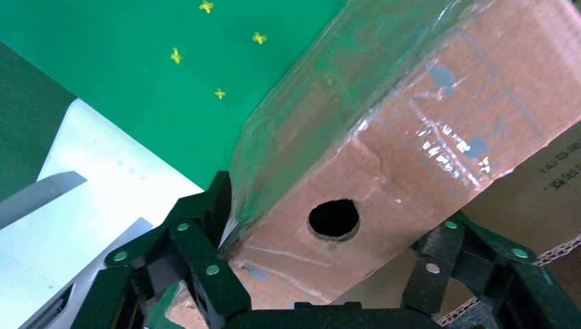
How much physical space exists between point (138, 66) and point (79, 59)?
2.84 inches

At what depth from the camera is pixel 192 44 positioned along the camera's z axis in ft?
1.015

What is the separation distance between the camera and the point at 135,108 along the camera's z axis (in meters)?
0.349

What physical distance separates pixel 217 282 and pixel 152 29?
31.5cm

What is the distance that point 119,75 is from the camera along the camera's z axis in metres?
0.336

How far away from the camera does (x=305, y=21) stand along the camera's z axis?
0.284 meters

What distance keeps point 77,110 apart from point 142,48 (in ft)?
0.463

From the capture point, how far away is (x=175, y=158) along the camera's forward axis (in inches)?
14.40

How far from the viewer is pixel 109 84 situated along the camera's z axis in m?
0.342

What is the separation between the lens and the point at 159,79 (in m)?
0.331

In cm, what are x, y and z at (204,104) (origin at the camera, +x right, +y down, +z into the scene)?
(-9.8, -7.1, 33.4)

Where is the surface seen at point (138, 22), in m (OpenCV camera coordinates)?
(-0.161, -0.152, 0.310)

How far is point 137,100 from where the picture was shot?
0.345 metres

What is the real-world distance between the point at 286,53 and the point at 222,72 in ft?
0.236
